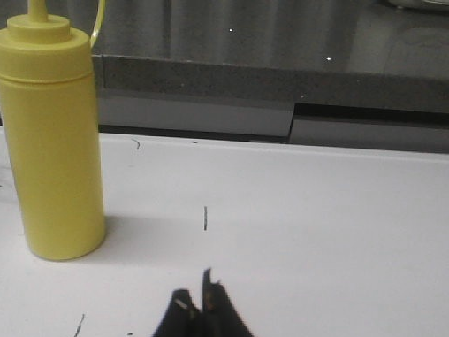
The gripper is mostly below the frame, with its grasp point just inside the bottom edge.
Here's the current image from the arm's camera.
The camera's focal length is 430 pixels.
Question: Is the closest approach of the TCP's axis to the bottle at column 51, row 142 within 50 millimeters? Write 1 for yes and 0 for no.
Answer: 0

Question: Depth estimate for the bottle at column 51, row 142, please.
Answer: ~285 millimeters

